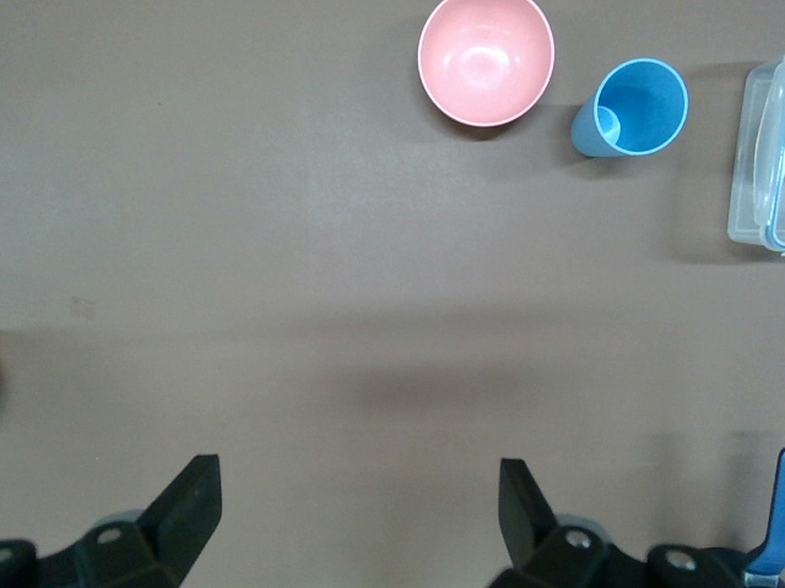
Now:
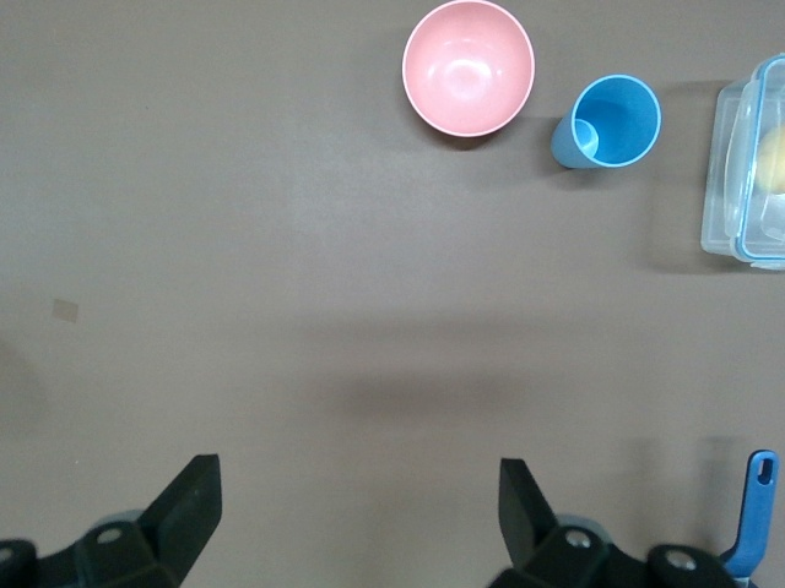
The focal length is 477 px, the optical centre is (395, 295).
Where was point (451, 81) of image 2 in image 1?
[468, 69]
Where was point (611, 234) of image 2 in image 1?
[634, 224]
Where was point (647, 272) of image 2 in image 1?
[671, 263]
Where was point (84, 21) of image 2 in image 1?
[95, 16]
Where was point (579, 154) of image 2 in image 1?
[601, 142]
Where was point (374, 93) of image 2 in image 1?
[389, 83]
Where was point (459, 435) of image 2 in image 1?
[478, 430]
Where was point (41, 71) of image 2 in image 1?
[54, 69]
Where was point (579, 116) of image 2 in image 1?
[601, 103]
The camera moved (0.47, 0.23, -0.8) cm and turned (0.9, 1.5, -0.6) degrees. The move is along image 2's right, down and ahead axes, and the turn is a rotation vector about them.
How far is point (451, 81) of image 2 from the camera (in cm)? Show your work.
In image 1: (468, 69)
Lens distortion: small
Without the rotation = (468, 69) rotated by (-0.9, -1.5, 0.6) degrees = (457, 80)
Disparity in x = 457 - 451 = 6 px, too small to triangulate
Estimated depth ~ 51.5 cm
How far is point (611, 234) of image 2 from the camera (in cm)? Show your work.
In image 1: (634, 224)
Lens distortion: small
Without the rotation = (634, 224) rotated by (-0.9, -1.5, 0.6) degrees = (619, 235)
Disparity in x = 619 - 611 = 8 px, too small to triangulate
Estimated depth ~ 54.6 cm
